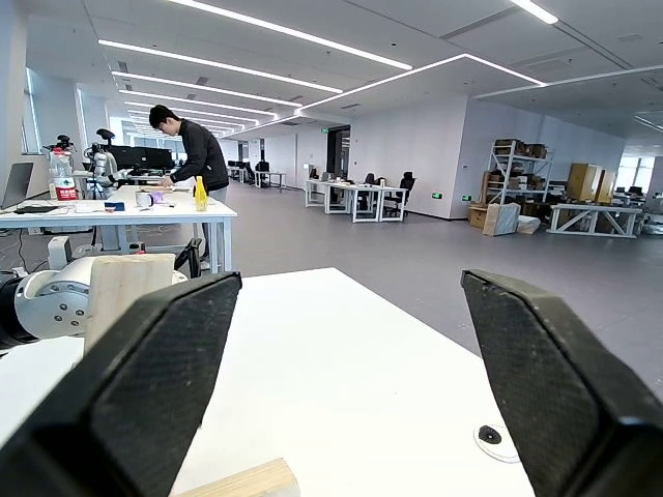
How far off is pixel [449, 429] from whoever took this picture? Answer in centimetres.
~37.9 centimetres.
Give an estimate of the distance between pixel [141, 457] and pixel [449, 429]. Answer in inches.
~15.4 inches.
